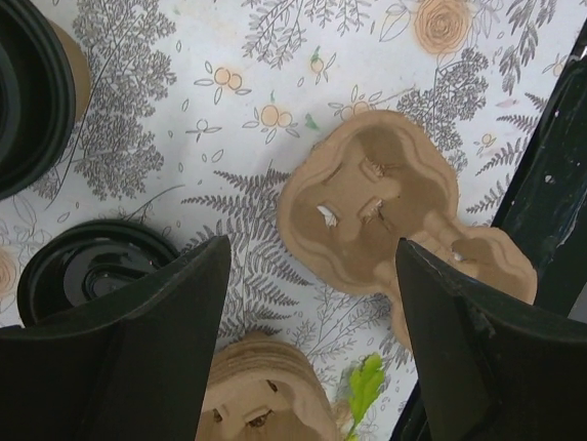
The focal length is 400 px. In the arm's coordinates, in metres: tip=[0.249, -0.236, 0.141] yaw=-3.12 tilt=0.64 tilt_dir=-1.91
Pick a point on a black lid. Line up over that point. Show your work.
Black lid: pixel (97, 256)
Spot straight below the gripper: (267, 173)
Gap right in the picture ≈ -0.103 m
Gap up in the picture ≈ -0.039 m
Picture right, in the arm's axes = (cos(yaw), sin(yaw)) = (cos(-3.12), sin(-3.12)) = (-1.000, -0.022)
Picture up, in the arm's axes = (-sin(yaw), cos(yaw)) = (0.022, -1.000)
Move = gap right · picture right + gap up · picture up = -0.103 · (-1.000, -0.022) + (-0.039) · (0.022, -1.000) = (0.102, 0.041) m
New position = tip + move = (0.249, -0.236) + (0.102, 0.041) = (0.351, -0.195) m
Length of the move = √(0.102² + 0.041²) = 0.110 m
Lined up already (within 0.02 m)? 0.110 ≥ 0.02, so no
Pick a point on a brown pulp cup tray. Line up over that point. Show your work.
Brown pulp cup tray: pixel (376, 185)
Spot straight below the gripper: (267, 173)
Gap right in the picture ≈ 0.077 m
Gap up in the picture ≈ -0.012 m
Picture right, in the arm's axes = (cos(yaw), sin(yaw)) = (cos(-3.12), sin(-3.12)) = (-1.000, -0.022)
Picture up, in the arm's axes = (-sin(yaw), cos(yaw)) = (0.022, -1.000)
Move = gap right · picture right + gap up · picture up = 0.077 · (-1.000, -0.022) + (-0.012) · (0.022, -1.000) = (-0.077, 0.010) m
New position = tip + move = (0.249, -0.236) + (-0.077, 0.010) = (0.172, -0.226) m
Length of the move = √((-0.077)² + 0.010²) = 0.078 m
Lined up already (within 0.02 m)? 0.078 ≥ 0.02, so no
